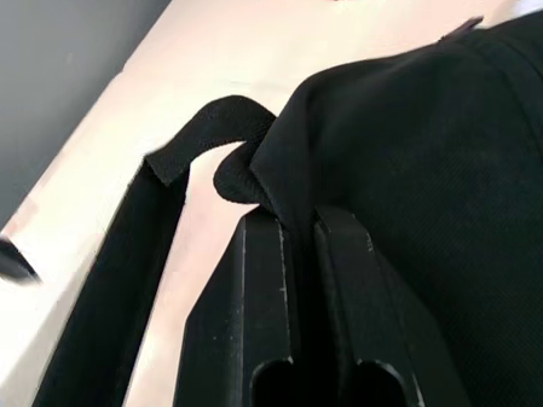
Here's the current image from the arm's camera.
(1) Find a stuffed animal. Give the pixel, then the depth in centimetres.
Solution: I don't see the stuffed animal anywhere in the frame.
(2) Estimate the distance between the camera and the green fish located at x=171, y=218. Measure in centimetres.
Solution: I don't see a green fish.
